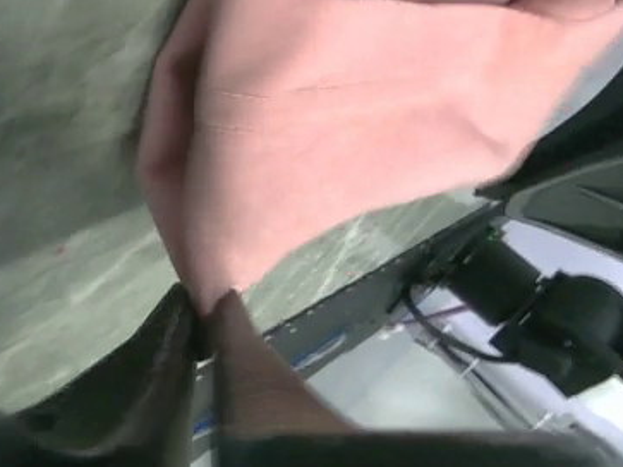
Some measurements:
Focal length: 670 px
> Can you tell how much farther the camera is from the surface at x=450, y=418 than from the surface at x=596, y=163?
701 millimetres
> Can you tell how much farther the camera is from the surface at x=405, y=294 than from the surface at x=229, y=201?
380 millimetres
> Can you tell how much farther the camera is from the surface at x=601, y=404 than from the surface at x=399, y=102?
332 millimetres
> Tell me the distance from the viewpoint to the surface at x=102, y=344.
202 millimetres
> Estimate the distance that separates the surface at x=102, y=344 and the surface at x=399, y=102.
115 millimetres
